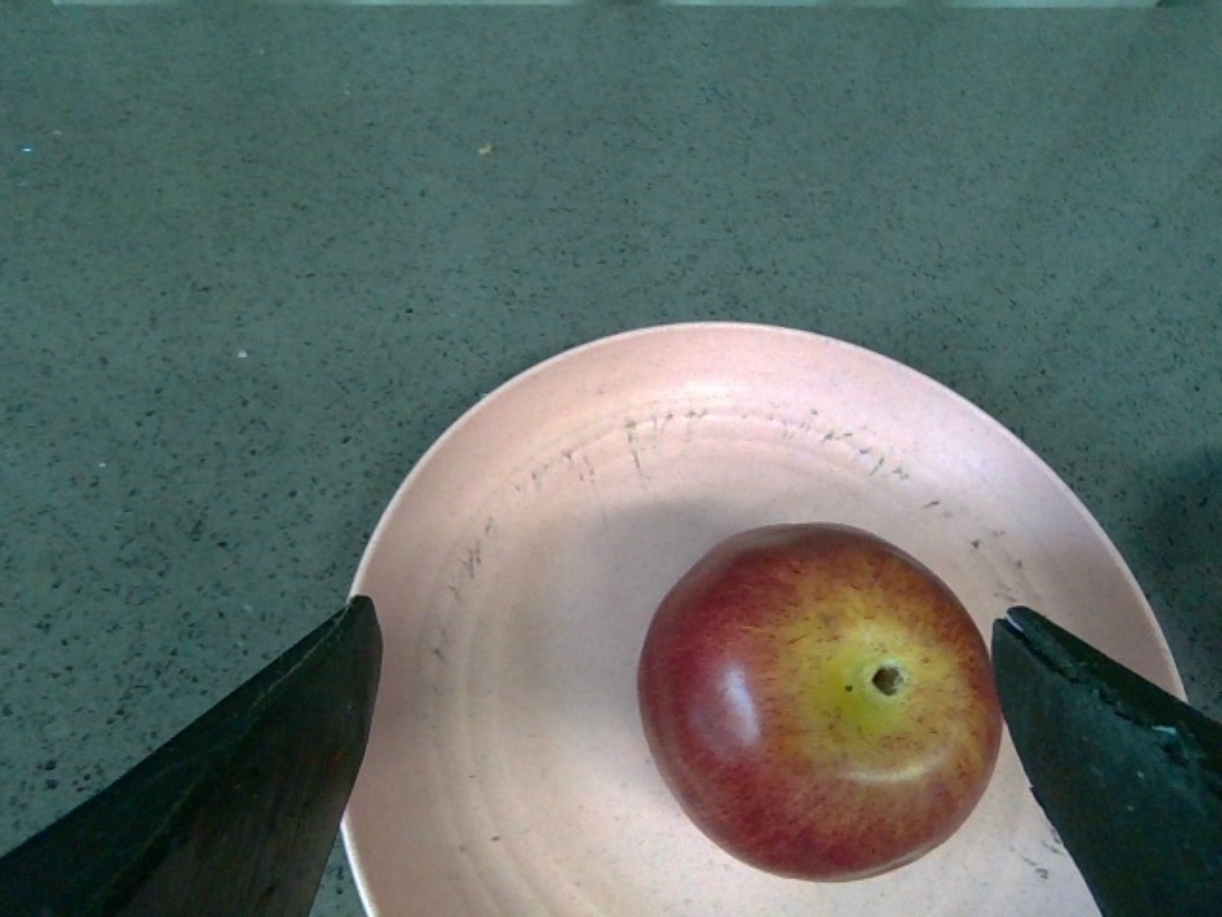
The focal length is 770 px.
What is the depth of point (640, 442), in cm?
25.3
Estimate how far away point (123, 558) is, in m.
0.223
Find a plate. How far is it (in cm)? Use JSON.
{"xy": [518, 633], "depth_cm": 21.8}
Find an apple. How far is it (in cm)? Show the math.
Position in the image: (821, 702)
Opposite edges: (779, 527), (857, 878)
Apparent size = √((857 − 779)² + (878 − 527)²) = 360 px
Actual size ≈ 7.1 cm
Distance = focal length × actual size / apparent size = 770 × 7.1 / 360 = 15.2 cm
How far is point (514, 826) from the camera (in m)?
0.191
